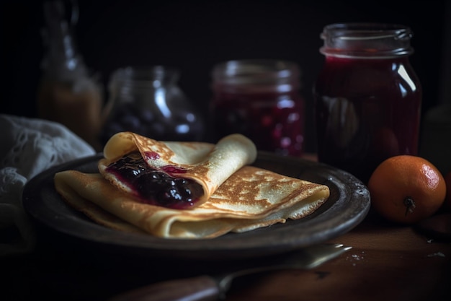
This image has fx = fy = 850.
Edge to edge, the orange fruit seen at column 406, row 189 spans 5.9cm.
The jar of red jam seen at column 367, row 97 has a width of 8.9cm.
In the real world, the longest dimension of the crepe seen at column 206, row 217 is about 20.0cm.
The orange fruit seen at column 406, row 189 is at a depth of 64.7cm.
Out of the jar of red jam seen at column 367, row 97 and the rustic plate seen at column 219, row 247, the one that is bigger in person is the rustic plate.
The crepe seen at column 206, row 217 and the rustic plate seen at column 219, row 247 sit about 4.4cm from each other.
